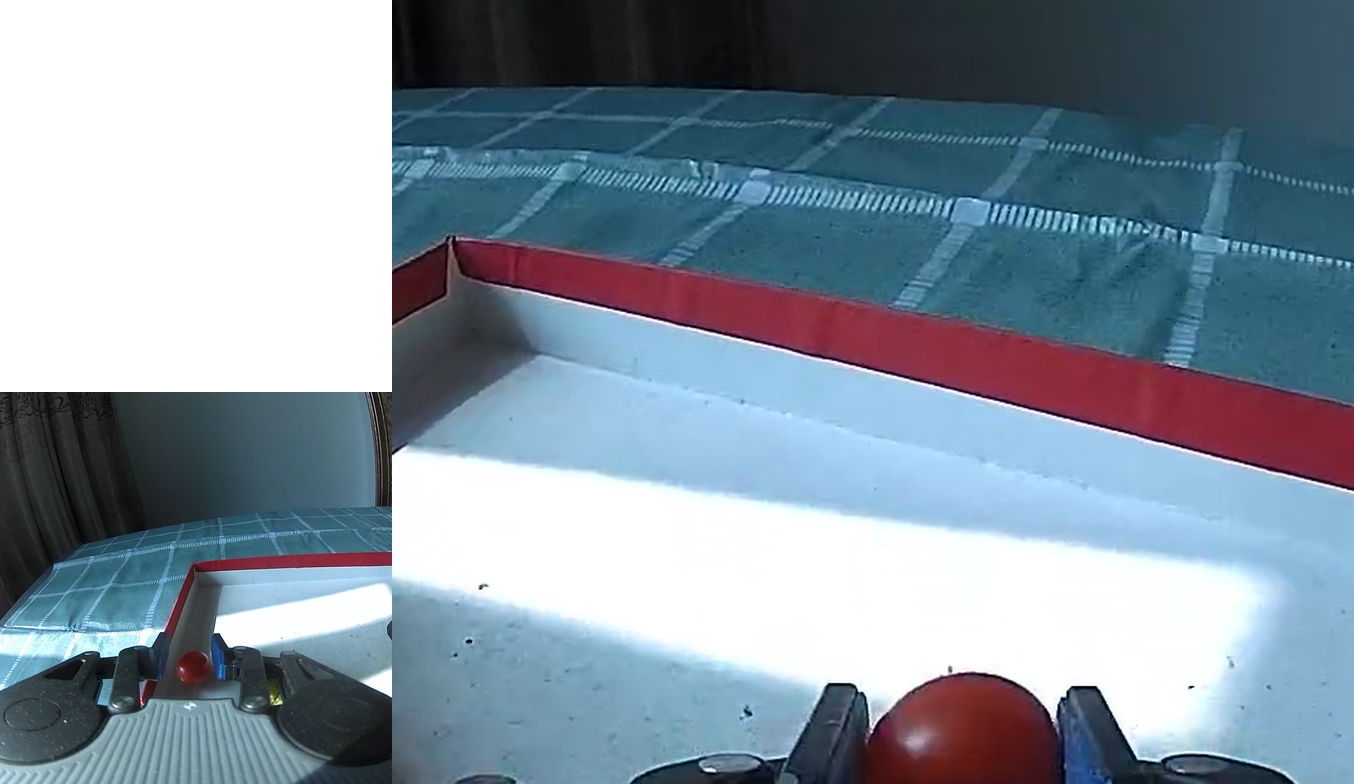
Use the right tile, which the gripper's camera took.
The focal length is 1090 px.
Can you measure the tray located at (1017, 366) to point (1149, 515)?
Approx. 1.8 in.

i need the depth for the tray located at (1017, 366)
Approx. 10.4 in.

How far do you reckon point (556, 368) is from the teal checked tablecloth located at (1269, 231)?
Approx. 10.5 in.

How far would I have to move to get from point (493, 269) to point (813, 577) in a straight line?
Approx. 6.3 in.

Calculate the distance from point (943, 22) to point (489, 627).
Approx. 41.6 in.

